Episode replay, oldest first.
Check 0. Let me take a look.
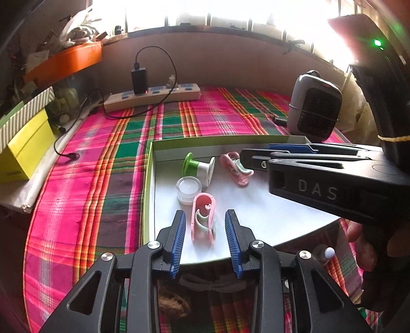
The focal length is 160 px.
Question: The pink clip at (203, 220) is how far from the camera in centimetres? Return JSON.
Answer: {"answer_cm": 14.2}

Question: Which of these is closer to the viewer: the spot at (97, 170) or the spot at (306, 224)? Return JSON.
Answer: {"answer": "spot at (306, 224)"}

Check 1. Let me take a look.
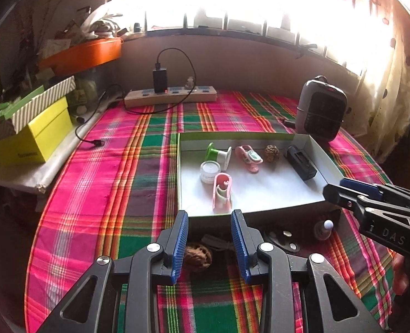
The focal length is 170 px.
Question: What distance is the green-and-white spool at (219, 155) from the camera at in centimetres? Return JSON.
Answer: {"answer_cm": 23.0}

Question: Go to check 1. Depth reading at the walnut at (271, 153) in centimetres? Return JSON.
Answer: {"answer_cm": 24.7}

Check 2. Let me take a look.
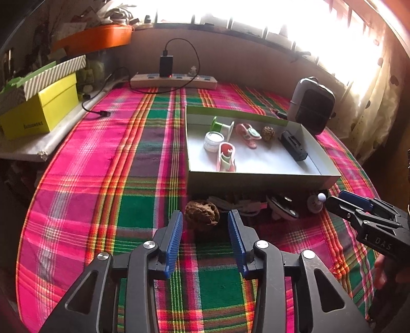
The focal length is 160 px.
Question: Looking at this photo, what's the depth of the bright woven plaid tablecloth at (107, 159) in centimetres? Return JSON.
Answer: {"answer_cm": 18.2}

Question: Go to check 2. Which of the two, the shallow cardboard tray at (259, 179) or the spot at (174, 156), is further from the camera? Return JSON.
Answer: {"answer": "spot at (174, 156)"}

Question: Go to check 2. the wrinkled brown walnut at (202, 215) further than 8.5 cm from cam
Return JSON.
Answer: {"answer": true}

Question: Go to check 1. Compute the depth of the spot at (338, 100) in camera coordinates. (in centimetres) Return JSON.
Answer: {"answer_cm": 26.0}

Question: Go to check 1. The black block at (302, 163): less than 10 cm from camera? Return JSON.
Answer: {"answer": false}

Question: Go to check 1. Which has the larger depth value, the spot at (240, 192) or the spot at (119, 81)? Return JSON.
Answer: {"answer": "spot at (119, 81)"}

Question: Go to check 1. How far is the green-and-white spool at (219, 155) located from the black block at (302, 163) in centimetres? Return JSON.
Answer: {"answer_cm": 13.4}

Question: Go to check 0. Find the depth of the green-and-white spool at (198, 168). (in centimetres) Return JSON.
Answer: {"answer_cm": 17.3}

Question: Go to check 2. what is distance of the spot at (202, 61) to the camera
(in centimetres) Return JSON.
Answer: {"answer_cm": 47.8}

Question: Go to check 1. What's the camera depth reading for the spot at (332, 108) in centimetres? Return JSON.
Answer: {"answer_cm": 27.5}

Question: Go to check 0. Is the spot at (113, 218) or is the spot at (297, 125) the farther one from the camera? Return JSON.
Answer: {"answer": "spot at (297, 125)"}

